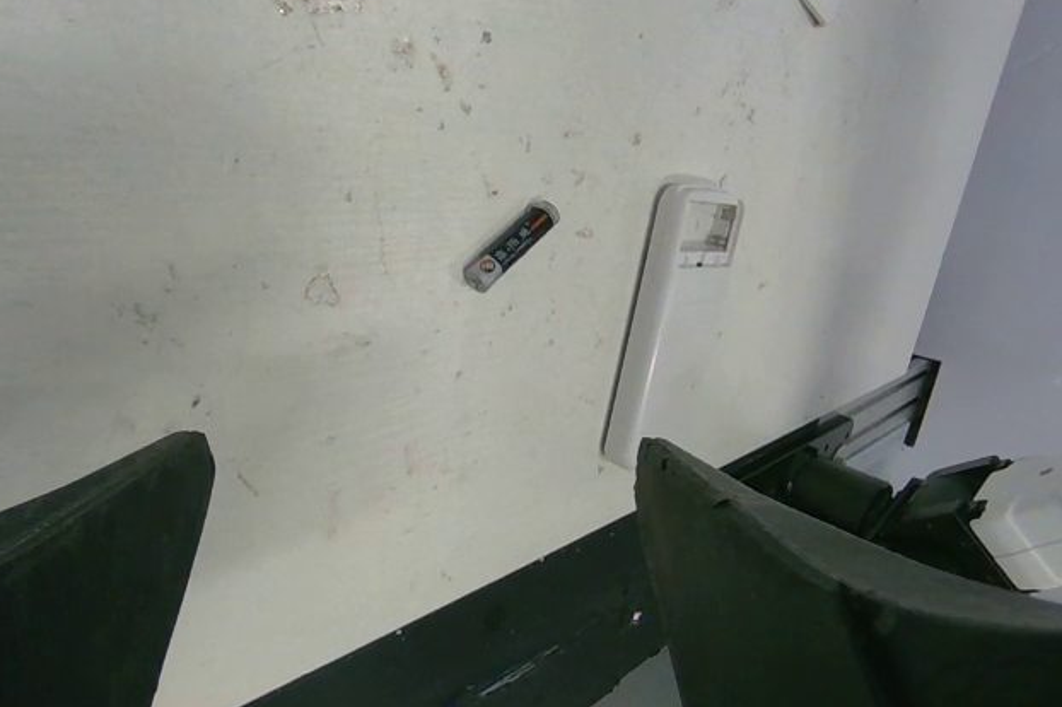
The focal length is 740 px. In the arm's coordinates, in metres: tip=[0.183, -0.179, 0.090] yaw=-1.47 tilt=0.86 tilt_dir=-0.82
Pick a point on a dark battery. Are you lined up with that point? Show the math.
Dark battery: at (538, 217)
Spot straight below the gripper: (229, 337)
Error right in the picture ≈ 0.117 m
Error up in the picture ≈ 0.018 m
Picture right, in the arm's axes = (cos(yaw), sin(yaw)) = (cos(-1.47), sin(-1.47)) = (0.101, -0.995)
Picture up, in the arm's axes = (-sin(yaw), cos(yaw)) = (0.995, 0.101)
Move = error right × picture right + error up × picture up = 0.117 × (0.101, -0.995) + 0.018 × (0.995, 0.101) = (0.030, -0.115) m
New position = tip + move = (0.183, -0.179) + (0.030, -0.115) = (0.213, -0.294) m
Distance to move = √(0.030² + (-0.115)²) = 0.119 m
Lined up (within 0.02 m)? 0.119 ≥ 0.02, so no
